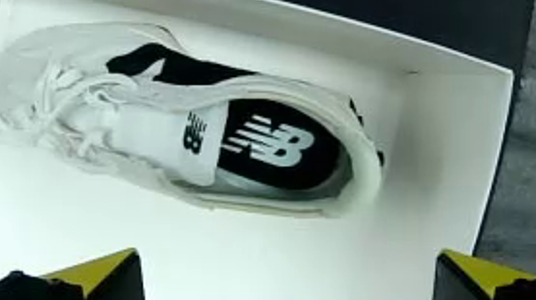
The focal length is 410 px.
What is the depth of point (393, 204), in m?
0.301
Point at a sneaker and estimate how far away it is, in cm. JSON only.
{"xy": [111, 93], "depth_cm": 22.5}
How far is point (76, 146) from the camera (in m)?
0.224
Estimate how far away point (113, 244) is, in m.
0.313
